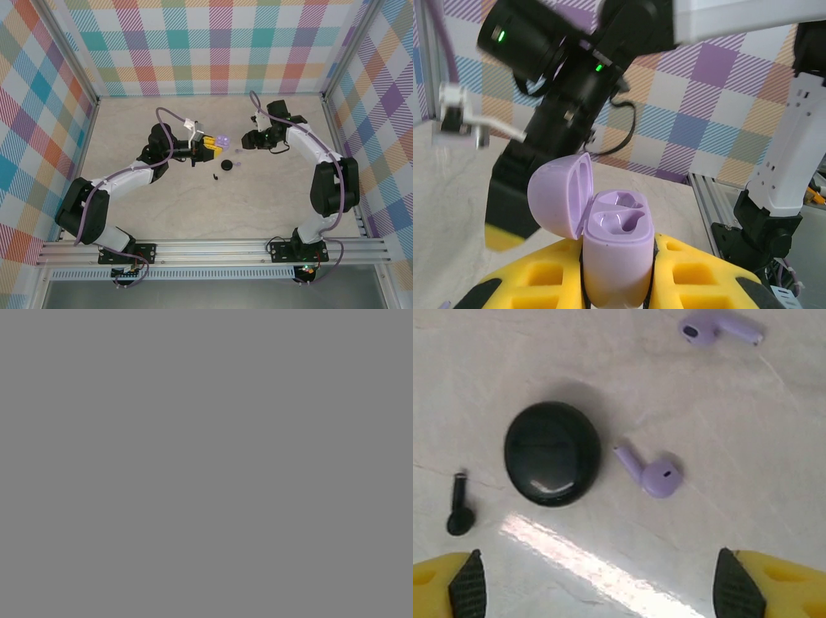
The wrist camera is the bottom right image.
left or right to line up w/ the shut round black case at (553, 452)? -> left
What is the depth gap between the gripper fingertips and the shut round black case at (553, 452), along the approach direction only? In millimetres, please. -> 117
